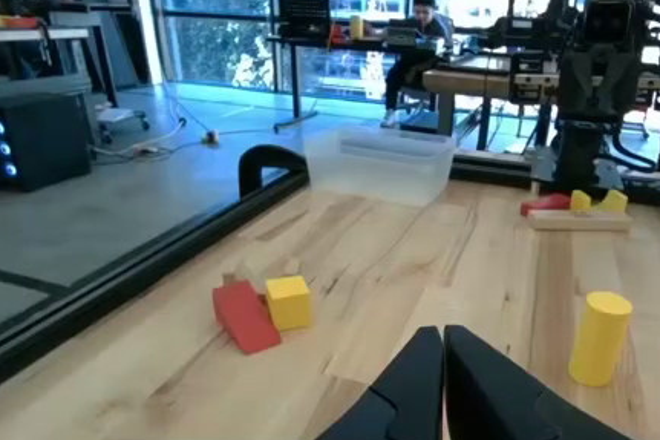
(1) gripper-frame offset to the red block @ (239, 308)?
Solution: Left 130 millimeters / down 107 millimeters / forward 247 millimeters.
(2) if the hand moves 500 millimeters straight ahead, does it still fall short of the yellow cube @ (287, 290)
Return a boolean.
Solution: False
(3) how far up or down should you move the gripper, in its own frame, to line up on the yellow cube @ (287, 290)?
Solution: Down 95 millimeters.
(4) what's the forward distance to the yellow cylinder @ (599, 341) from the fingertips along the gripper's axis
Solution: 194 millimeters.
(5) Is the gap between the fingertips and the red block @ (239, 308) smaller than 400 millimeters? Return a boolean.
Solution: True
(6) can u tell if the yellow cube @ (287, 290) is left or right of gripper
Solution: Left.
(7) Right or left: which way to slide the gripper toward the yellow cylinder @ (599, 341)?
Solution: Right.
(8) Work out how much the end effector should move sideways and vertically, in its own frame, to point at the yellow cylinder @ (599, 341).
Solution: Right 124 millimeters / down 105 millimeters.
